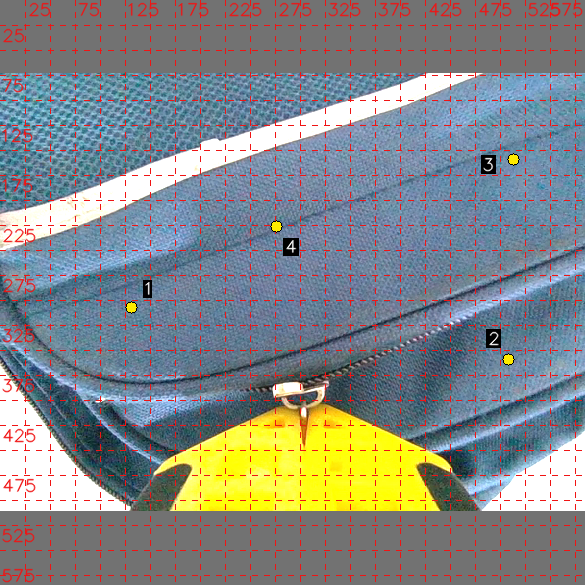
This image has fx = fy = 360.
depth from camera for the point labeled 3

I'd estimate 93 mm.

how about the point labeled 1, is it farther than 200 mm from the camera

nope

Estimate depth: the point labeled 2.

I'd estimate 100 mm.

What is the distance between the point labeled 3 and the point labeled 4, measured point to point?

That's roughly 64 mm.

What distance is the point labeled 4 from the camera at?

It's 90 mm away.

